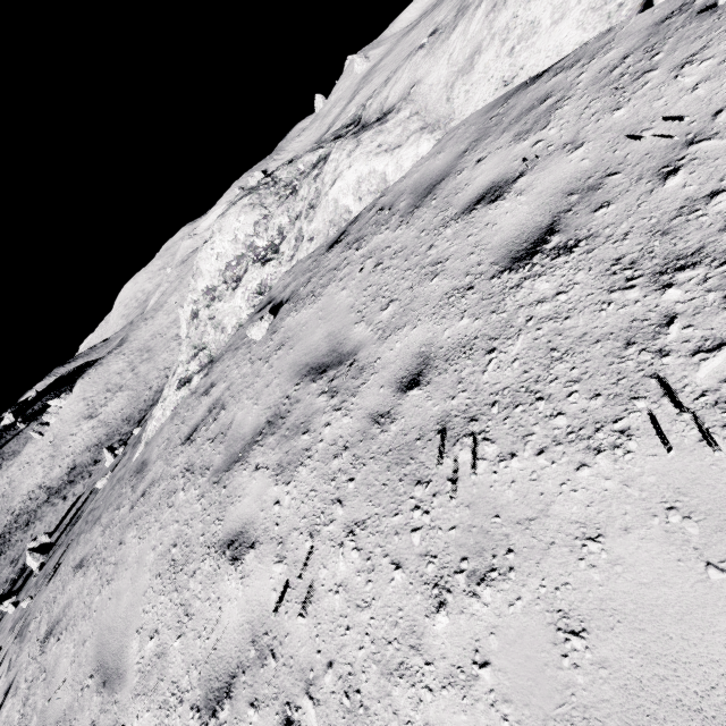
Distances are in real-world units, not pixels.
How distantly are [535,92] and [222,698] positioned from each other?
20.7ft

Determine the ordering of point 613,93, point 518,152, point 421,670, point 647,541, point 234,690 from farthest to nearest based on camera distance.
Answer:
1. point 518,152
2. point 613,93
3. point 234,690
4. point 421,670
5. point 647,541

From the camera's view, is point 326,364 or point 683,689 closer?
point 683,689

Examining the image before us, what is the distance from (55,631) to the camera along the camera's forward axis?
5969 millimetres

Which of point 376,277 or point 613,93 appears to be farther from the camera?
point 376,277

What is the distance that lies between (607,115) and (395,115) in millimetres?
4597

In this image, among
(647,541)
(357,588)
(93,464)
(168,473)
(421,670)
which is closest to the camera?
(647,541)

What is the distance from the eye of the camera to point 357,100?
57719 millimetres

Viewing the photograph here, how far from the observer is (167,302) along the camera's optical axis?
70562mm

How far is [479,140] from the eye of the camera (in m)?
4.28

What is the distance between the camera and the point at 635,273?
210 centimetres

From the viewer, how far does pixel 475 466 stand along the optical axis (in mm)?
2174

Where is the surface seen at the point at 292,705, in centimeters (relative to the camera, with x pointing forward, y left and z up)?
(227, 44, -214)

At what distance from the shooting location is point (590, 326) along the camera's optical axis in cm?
213

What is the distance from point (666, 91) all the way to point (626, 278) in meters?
1.71

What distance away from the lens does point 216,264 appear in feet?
30.9

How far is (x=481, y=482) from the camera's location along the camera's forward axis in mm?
2098

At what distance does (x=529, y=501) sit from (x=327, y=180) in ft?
23.4

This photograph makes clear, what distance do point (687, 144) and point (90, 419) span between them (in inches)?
2908

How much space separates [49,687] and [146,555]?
237cm

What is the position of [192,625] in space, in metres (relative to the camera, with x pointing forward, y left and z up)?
(3.35, 1.58, -2.43)

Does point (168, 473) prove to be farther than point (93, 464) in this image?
No

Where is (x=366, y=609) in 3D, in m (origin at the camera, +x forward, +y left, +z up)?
(2.20, -0.02, -1.50)
